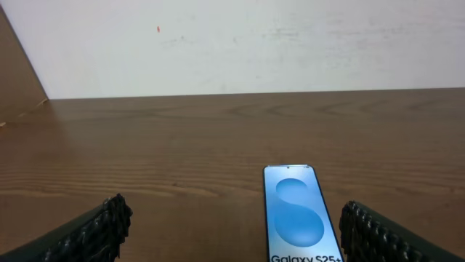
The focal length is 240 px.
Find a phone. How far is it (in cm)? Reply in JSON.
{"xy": [301, 235], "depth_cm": 25.5}
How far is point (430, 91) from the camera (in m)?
0.56
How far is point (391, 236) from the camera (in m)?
0.07
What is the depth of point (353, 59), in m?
0.56
